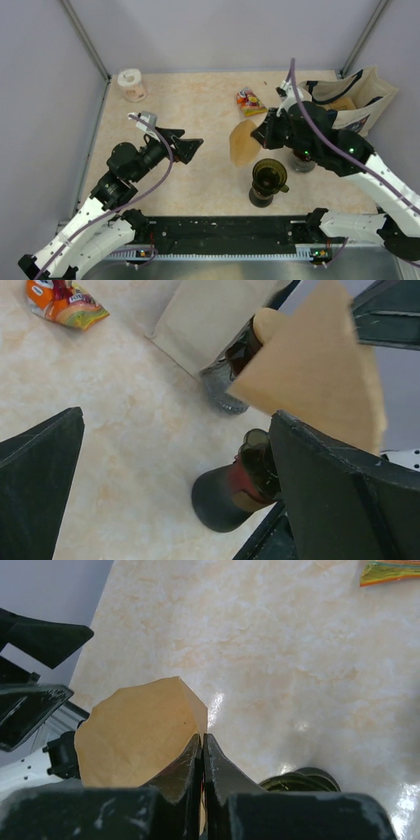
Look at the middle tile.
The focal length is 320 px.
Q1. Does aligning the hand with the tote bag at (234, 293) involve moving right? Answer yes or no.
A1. Yes

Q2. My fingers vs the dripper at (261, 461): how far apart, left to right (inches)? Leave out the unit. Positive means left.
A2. -4.0

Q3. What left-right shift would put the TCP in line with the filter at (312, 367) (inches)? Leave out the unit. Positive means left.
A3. -3.6

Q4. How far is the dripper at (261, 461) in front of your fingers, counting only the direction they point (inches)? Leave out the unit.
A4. 3.4

